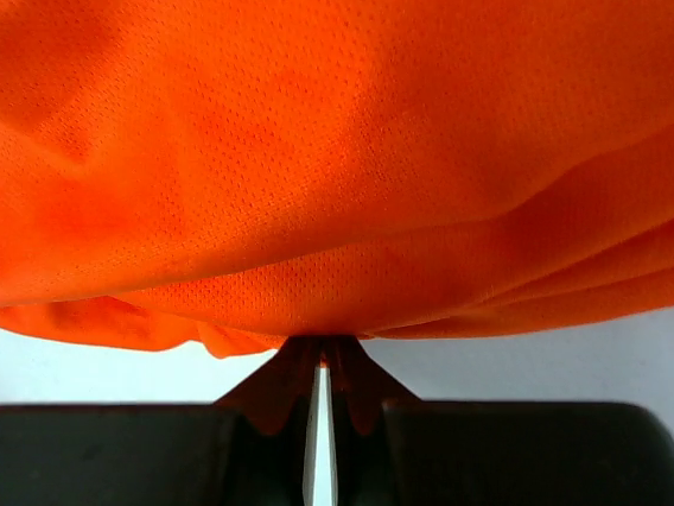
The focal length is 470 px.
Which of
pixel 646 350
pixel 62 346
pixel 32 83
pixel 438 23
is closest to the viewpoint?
pixel 438 23

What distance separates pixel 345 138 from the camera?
0.279 ft

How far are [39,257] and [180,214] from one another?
0.043m

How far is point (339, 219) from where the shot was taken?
9.2cm

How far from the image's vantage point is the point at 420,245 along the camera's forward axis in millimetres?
107

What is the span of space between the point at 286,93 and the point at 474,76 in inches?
1.33

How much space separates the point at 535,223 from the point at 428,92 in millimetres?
41

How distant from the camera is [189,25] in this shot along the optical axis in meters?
0.087

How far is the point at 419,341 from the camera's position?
0.473 ft

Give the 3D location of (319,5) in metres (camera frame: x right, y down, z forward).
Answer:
(-0.003, -0.042, 0.080)

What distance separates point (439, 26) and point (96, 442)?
0.079 meters

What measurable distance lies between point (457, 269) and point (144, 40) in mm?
83

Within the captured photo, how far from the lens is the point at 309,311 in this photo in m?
0.114

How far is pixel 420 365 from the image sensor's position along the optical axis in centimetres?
14.9

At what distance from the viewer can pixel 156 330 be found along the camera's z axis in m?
0.155

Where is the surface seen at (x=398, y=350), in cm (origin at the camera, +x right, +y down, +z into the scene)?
(1.9, 3.1, 14.9)

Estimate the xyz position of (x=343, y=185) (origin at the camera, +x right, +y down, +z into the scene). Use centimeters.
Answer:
(0.1, -1.2, 8.8)

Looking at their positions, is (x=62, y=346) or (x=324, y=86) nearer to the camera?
(x=324, y=86)

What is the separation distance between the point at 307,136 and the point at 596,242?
6.8 centimetres

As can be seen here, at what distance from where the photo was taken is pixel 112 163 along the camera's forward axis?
10.5 cm

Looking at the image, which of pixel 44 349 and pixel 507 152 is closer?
pixel 507 152

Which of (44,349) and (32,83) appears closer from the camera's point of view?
(32,83)

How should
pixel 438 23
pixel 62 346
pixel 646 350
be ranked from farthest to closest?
pixel 62 346 → pixel 646 350 → pixel 438 23
